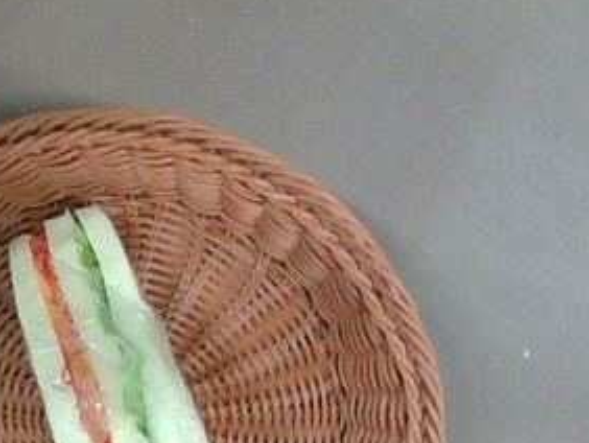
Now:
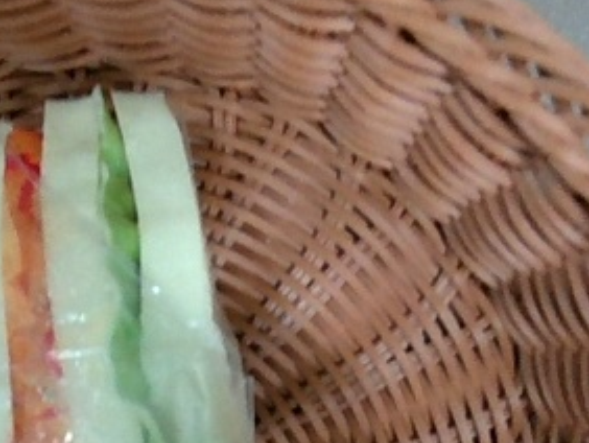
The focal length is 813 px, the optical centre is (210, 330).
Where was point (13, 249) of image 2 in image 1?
[46, 288]
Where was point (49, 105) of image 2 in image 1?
[46, 222]
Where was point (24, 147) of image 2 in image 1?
[39, 244]
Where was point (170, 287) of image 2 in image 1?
[118, 288]
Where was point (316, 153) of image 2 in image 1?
[180, 216]
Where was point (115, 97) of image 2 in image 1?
[76, 211]
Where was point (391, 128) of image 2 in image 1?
[207, 197]
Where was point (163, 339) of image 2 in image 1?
[120, 308]
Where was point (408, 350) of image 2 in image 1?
[251, 303]
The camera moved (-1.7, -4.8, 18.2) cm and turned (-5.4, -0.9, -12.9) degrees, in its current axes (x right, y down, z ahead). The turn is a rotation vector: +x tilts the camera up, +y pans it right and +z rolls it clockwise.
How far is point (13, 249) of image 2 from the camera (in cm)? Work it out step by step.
Same point in image 1: (46, 288)
Lens distortion: small
Corrected for the turn = (46, 288) rotated by (5.4, 0.9, 12.9) degrees = (80, 177)
Shift in y = 177 − 249 = -72 px
Pixels from centre = 177 − 330 = -153 px
Depth = (focal length × move down − pixels from centre × move ahead) / shift = (813 × (-4.8) − (-153) × 18.2) / (-72) = (-3902.4 − (-2784.6)) / (-72) = -1117.8 / (-72) = 15.5 cm
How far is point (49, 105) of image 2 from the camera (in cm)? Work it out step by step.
Same point in image 1: (46, 222)
Lens distortion: small
Corrected for the turn = (46, 222) rotated by (5.4, 0.9, 12.9) degrees = (93, 111)
Shift in x = 93 − 49 = 44 px
Pixels from centre = 93 − 210 = -117 px
Depth = (focal length × move right − pixels from centre × move ahead) / shift = (813 × (-1.7) − (-117) × 18.2) / 44 = (-1382.1 − (-2129.4)) / 44 = 747.3 / 44 = 17.0 cm
